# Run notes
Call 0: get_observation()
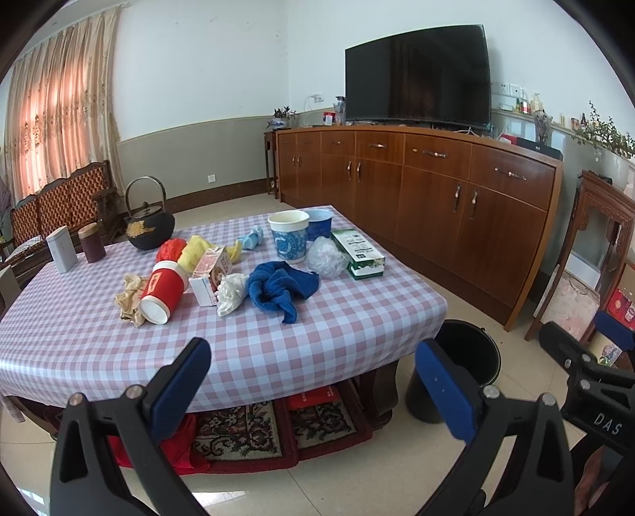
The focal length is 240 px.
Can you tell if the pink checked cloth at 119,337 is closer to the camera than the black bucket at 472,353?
yes
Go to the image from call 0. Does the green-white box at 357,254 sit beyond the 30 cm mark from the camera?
yes
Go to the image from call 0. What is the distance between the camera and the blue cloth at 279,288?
about 32.5 cm
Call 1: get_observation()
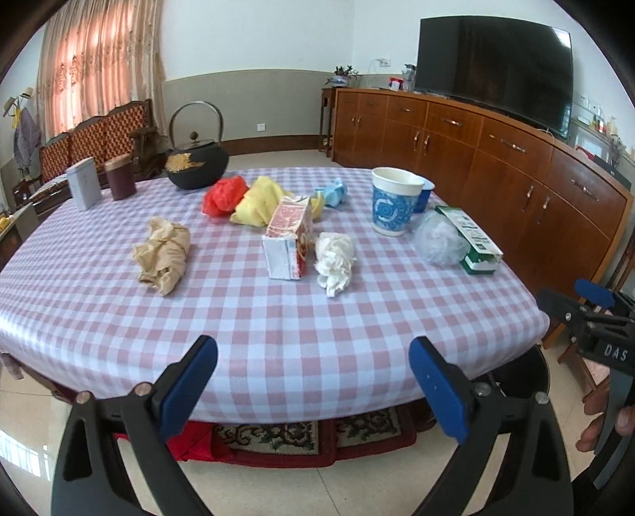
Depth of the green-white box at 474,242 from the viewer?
about 26.6 cm
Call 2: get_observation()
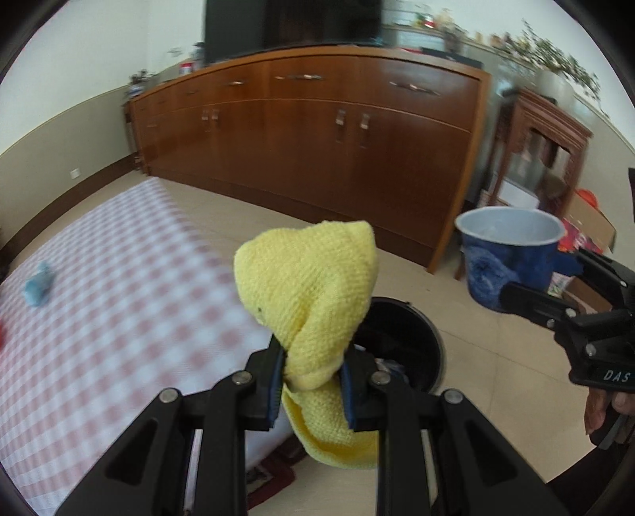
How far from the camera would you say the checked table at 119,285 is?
about 20.1 cm
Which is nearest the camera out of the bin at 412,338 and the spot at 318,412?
the spot at 318,412
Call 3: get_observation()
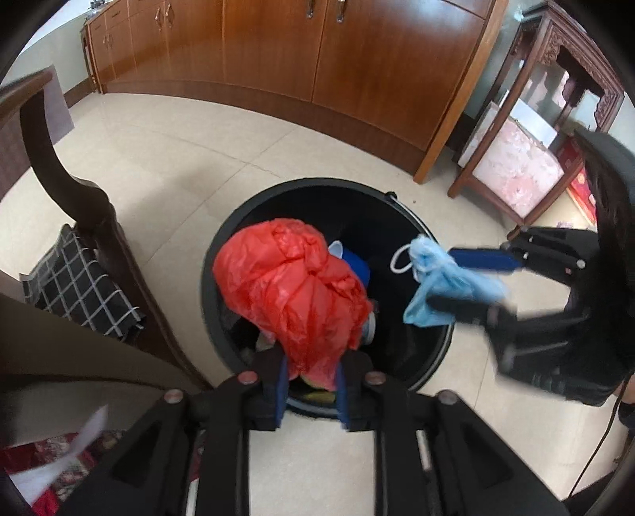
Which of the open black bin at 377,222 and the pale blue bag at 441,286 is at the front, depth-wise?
the pale blue bag
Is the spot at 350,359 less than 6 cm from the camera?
no
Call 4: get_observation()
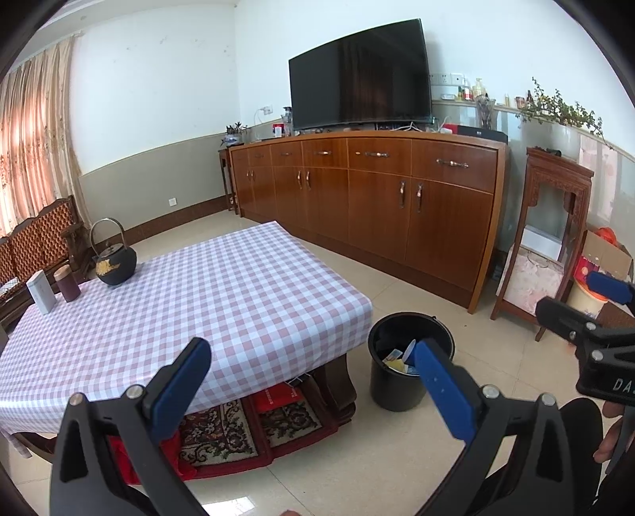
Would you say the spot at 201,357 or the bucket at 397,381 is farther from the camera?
the bucket at 397,381
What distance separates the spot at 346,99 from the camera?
about 129.4 cm
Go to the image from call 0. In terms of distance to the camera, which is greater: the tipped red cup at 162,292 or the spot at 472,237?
the spot at 472,237
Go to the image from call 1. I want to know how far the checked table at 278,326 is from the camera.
about 21.0 cm
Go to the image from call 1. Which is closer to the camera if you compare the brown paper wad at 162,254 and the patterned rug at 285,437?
the brown paper wad
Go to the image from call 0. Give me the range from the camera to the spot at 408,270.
about 41.7 cm
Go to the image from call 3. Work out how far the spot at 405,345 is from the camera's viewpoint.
about 25.0 cm
